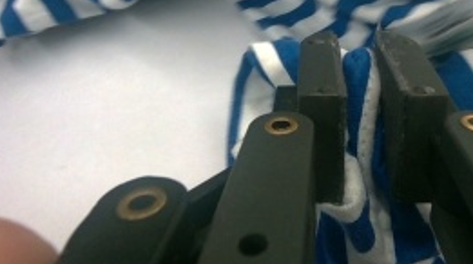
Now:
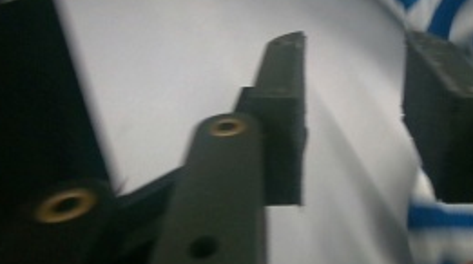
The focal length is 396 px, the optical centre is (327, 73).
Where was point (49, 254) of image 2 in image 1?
on the gripper
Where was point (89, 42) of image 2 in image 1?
out of view
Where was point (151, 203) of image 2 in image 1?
on the gripper
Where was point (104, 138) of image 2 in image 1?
out of view
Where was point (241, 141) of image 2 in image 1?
on the gripper
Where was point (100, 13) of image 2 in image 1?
out of view
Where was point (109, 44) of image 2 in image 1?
out of view
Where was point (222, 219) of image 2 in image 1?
on the gripper
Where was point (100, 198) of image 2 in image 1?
on the gripper
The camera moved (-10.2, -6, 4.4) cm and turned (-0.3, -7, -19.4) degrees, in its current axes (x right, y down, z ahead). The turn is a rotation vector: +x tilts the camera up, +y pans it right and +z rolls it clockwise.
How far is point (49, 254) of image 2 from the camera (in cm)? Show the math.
Match in image 1: it moves with the camera, so can't triangulate
Depth by eye ≈ 5.1 cm
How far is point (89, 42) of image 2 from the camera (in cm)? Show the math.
Match in image 1: out of view, so can't triangulate
Depth by eye ≈ 15.8 cm
